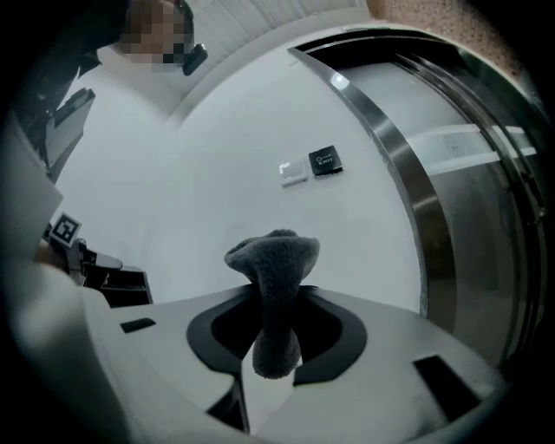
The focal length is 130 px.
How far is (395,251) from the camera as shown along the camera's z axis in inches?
8.33

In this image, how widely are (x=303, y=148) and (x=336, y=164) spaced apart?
13.5 centimetres

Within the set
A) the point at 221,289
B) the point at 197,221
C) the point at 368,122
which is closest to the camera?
the point at 368,122

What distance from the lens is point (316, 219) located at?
31.9 centimetres

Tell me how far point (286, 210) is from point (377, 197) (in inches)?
9.36

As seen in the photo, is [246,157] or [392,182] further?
[246,157]

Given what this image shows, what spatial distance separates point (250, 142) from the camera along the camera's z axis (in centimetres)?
54.8

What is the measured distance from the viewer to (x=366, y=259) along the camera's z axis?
0.238m

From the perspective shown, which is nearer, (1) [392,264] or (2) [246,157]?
(1) [392,264]

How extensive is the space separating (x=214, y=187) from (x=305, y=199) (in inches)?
17.72

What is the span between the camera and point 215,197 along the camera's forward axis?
0.555 meters

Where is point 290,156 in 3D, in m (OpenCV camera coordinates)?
(0.044, -0.199, 0.416)

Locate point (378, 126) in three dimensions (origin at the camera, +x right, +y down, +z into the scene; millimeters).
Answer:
(272, -239, 253)

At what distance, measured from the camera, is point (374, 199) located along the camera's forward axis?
0.261 meters

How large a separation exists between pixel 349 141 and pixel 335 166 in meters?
0.103

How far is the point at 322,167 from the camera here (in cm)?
34.0

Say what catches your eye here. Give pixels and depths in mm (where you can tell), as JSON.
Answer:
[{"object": "metal-edged glass door", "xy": [450, 157]}, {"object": "cloth", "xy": [270, 251], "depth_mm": 84}]

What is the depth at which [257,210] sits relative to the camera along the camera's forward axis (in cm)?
42.3
